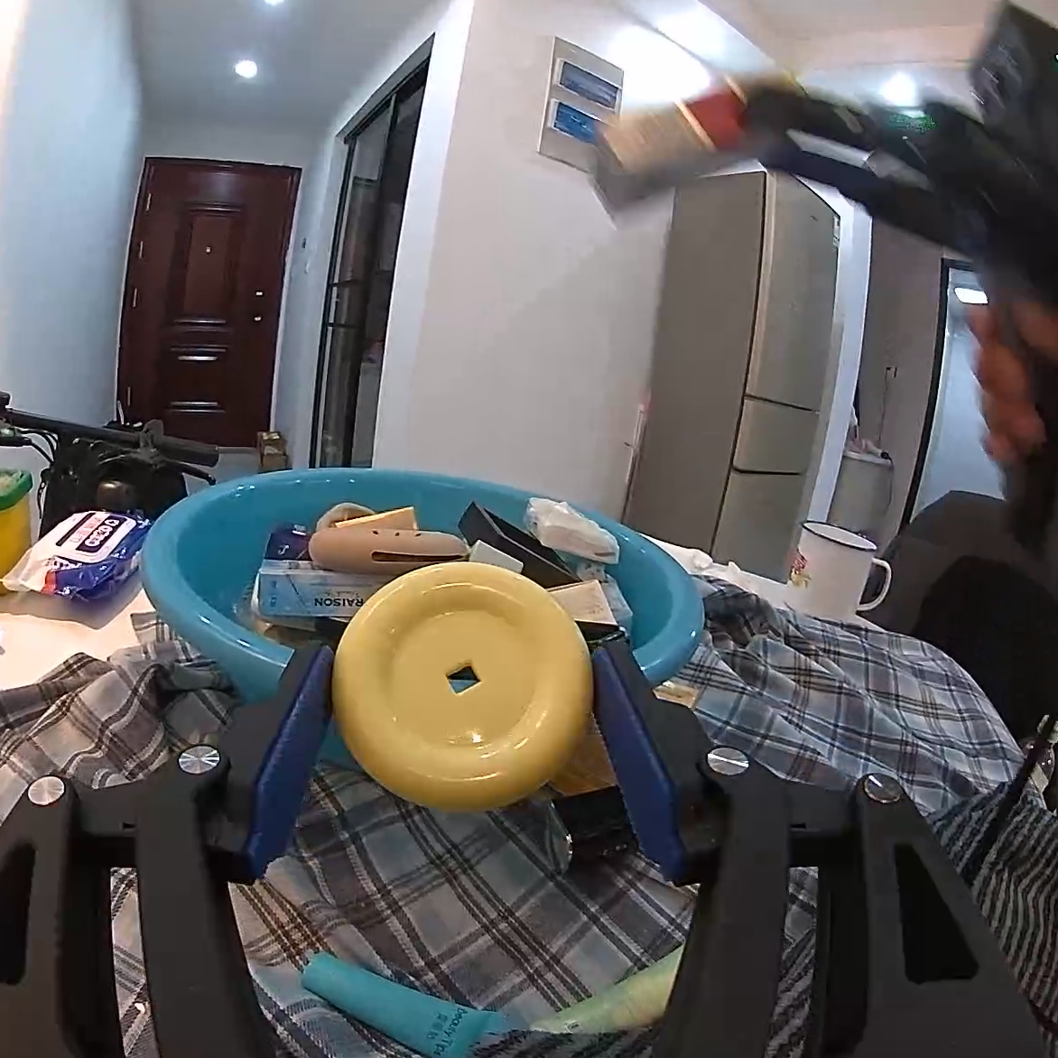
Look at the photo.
Q: Suppose the glossy yellow disc near (466, 743) was accidentally set down in the white mug near (832, 564)'s spot. To return it, should it go right or left in this view?
A: left
Q: When the white mug near (832, 564) is spotted before the glossy yellow disc near (466, 743) during a straight side-to-side glance across the photo, toward which side, right or left, is the glance moving?
A: left
Q: To get the glossy yellow disc near (466, 743) sharp after focusing on the white mug near (832, 564), would the focus have to move closer in?
A: yes
